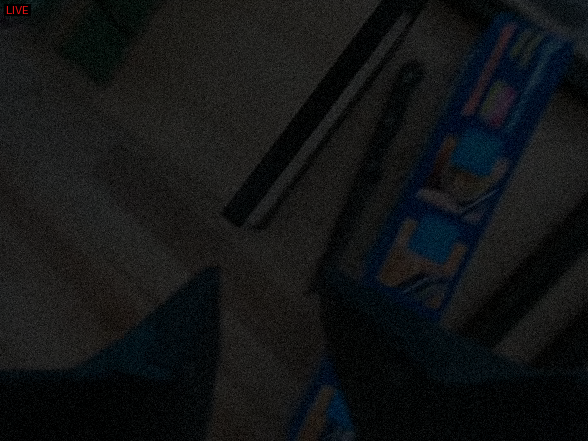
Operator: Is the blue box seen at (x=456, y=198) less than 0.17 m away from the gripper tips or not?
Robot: No.
